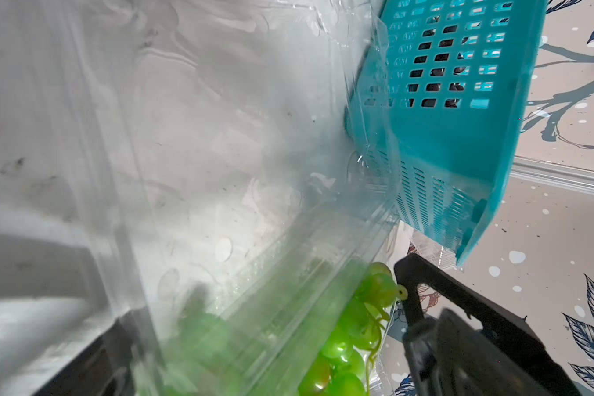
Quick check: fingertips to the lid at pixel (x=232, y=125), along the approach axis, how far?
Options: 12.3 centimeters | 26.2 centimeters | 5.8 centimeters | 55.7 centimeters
5.8 centimeters
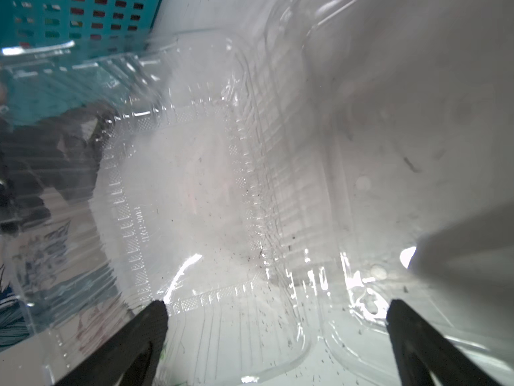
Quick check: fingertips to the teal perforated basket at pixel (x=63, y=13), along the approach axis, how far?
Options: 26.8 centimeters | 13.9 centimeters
13.9 centimeters
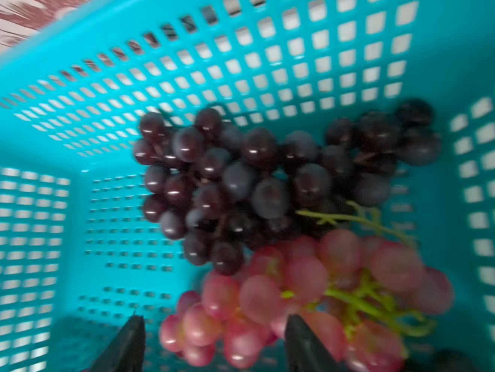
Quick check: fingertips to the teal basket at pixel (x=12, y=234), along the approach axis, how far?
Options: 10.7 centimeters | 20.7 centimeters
10.7 centimeters
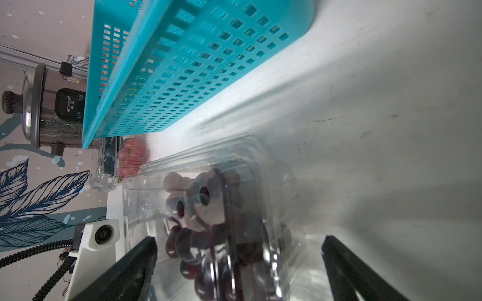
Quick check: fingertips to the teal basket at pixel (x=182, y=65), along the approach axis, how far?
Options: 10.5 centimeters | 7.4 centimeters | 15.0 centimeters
7.4 centimeters
